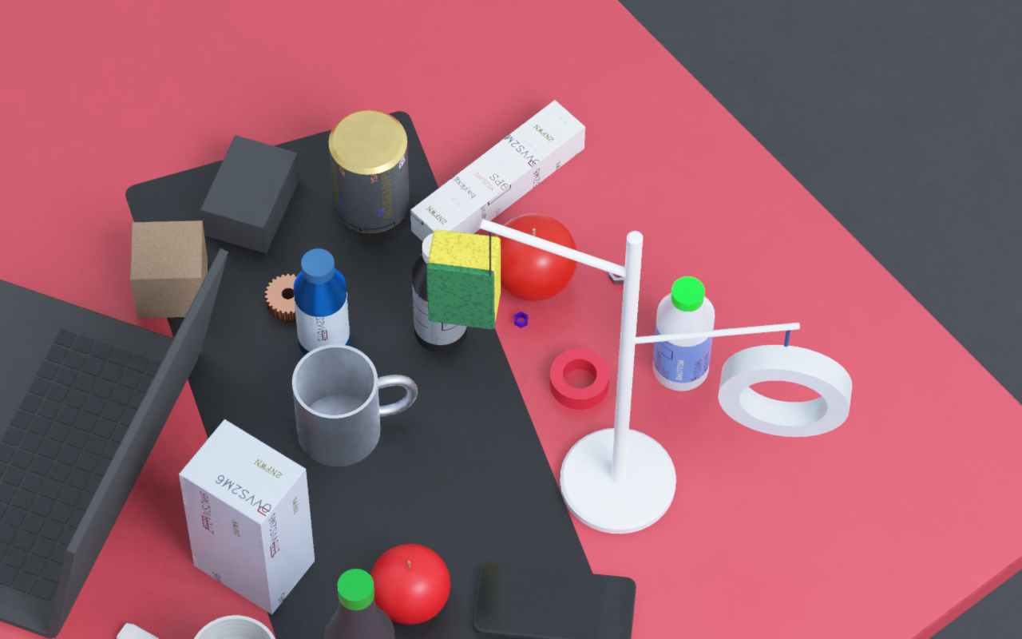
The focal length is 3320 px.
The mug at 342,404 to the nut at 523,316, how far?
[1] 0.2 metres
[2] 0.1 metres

[1]

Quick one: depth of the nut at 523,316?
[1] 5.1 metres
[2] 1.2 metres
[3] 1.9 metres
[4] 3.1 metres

[4]

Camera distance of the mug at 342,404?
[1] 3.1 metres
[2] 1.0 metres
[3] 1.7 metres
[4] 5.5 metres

[1]

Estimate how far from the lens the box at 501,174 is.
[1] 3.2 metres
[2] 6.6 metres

[1]

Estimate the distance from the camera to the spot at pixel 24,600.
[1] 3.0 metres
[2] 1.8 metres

[1]

